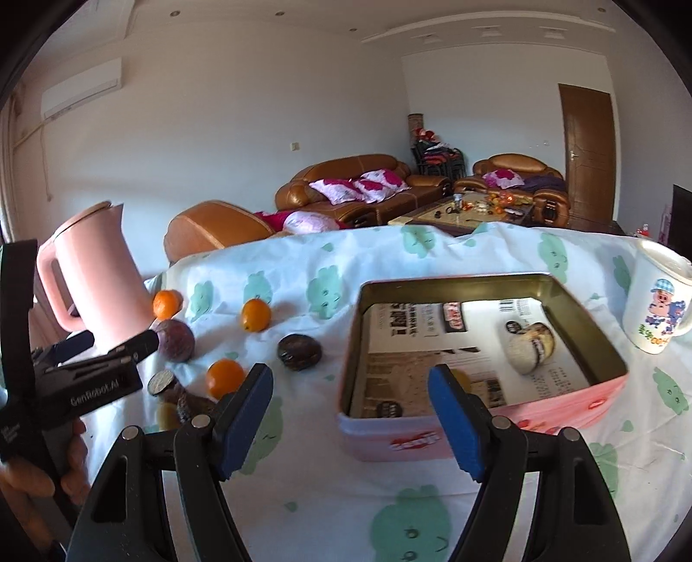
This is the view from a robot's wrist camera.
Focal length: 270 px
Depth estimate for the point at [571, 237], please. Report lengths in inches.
I'd estimate 9.6 inches.
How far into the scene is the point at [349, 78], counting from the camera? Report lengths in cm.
About 268.6 centimeters from the camera.
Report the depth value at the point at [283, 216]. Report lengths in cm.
Roughly 141.8 centimeters.
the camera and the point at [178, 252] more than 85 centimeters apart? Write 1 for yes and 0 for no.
1
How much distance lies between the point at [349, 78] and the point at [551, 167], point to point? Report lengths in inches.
I get 120.8 inches.
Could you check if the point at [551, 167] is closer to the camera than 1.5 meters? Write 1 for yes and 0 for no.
0
